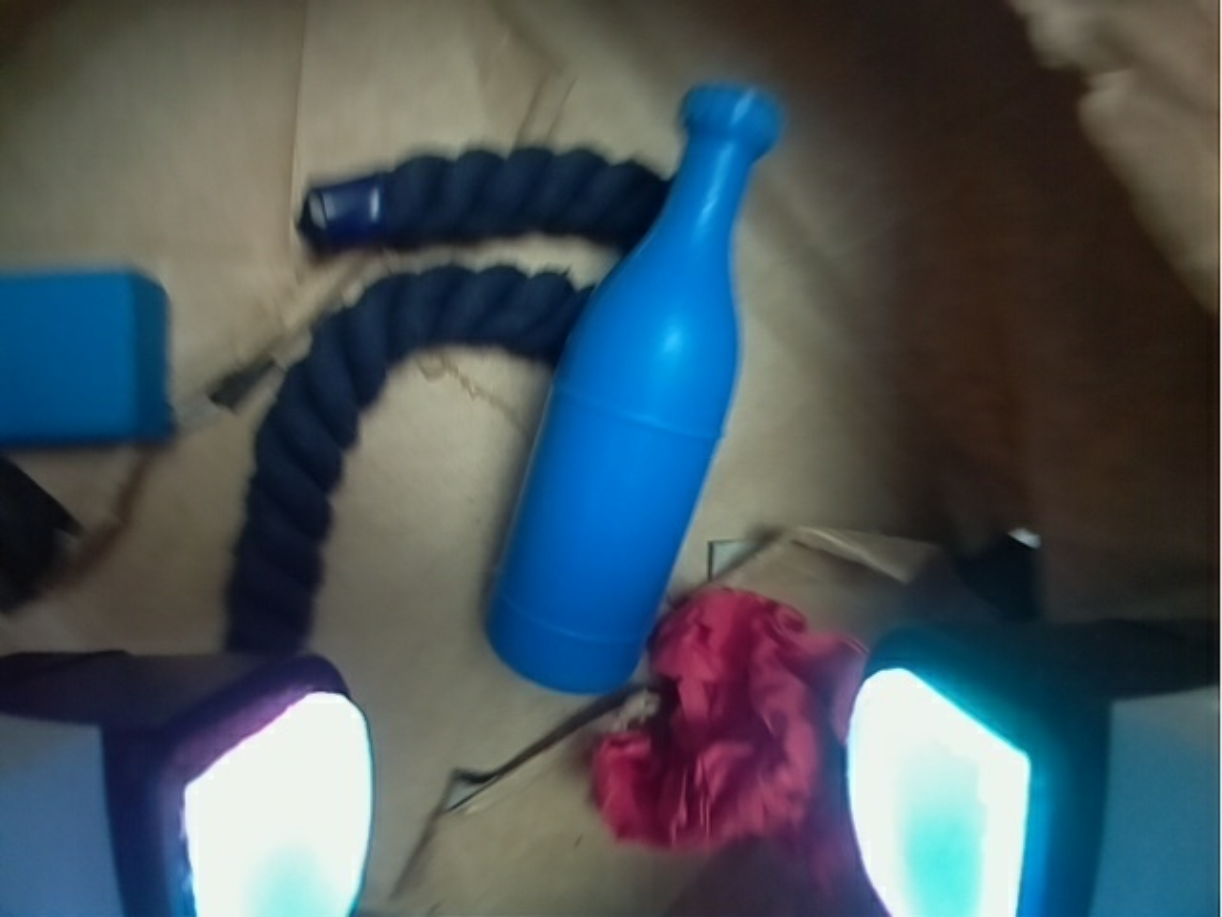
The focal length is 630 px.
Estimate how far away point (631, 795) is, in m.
0.130
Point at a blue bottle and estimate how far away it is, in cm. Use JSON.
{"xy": [629, 430], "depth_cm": 10.9}
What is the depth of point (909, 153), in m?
0.134
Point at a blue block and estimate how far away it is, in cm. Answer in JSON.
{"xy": [77, 354], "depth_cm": 10.3}
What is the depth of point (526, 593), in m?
0.118
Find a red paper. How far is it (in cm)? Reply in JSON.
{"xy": [736, 723], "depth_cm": 12.5}
